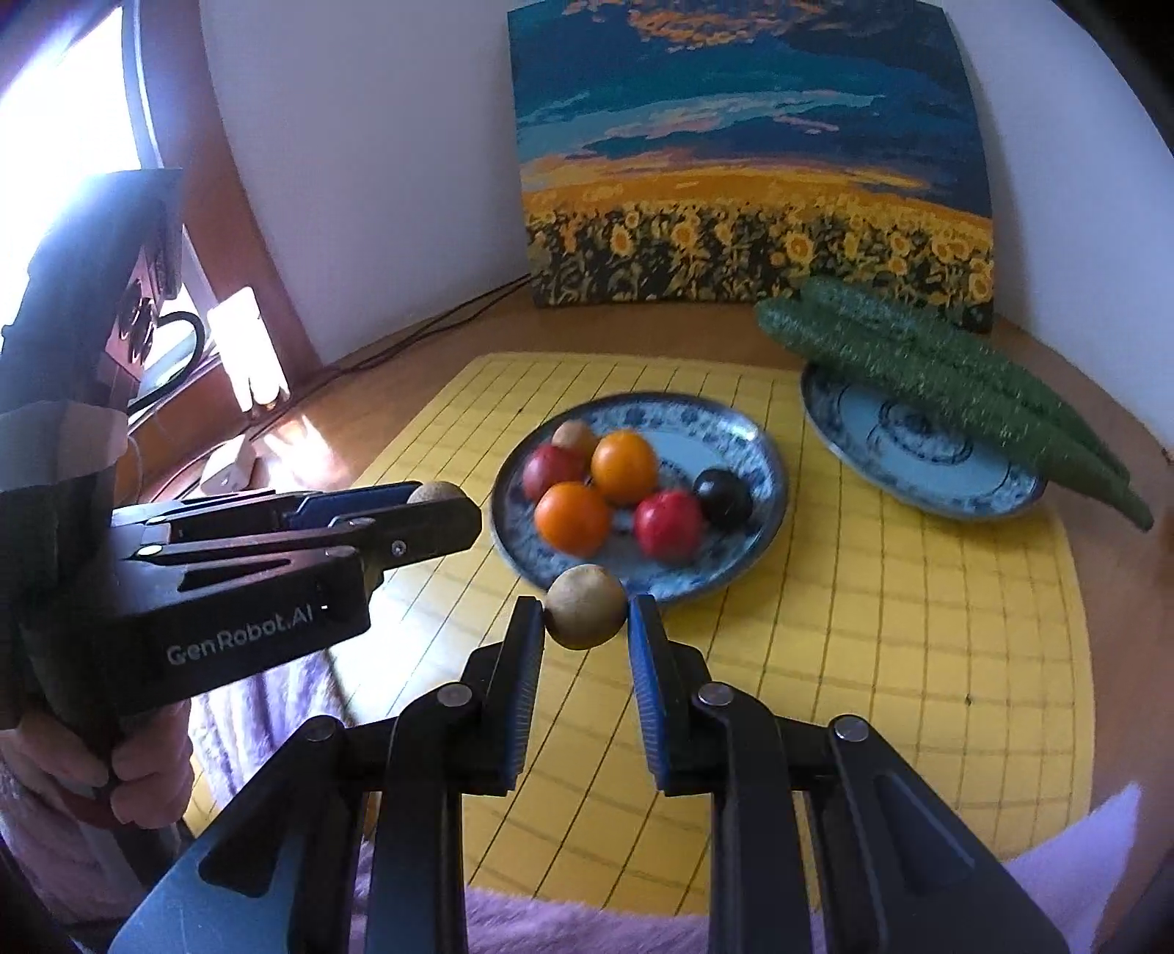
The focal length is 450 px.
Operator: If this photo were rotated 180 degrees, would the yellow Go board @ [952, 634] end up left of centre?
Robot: yes
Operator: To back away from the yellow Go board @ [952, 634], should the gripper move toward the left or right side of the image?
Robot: left
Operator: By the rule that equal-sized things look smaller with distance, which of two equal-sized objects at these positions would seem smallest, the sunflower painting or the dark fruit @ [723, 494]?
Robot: the sunflower painting
